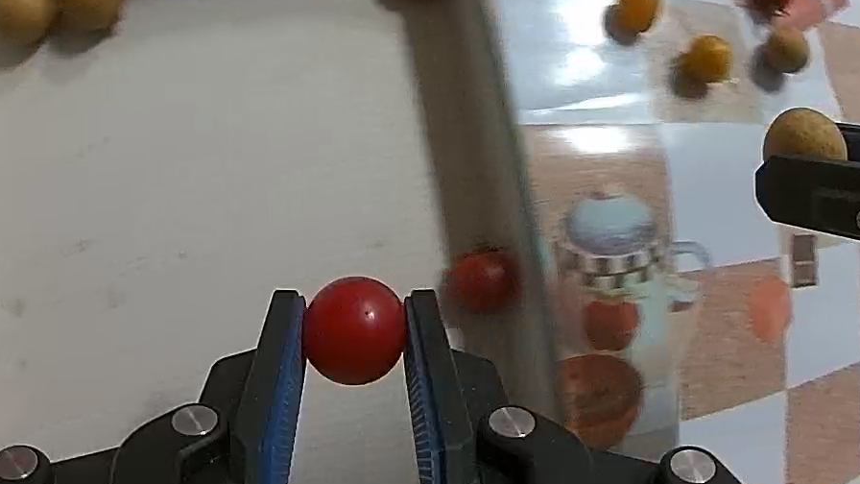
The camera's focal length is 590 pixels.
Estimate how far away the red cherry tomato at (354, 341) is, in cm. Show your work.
Actual size ≈ 2.1 cm
Edges: (354, 277), (354, 385)
Size in the image = 385 - 277 = 108 px
Distance = focal length × actual size / size in the image = 590 × 2.1 / 108 = 11.5 cm
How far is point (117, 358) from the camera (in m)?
0.18
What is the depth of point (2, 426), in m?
0.17
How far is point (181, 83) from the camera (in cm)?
21.4
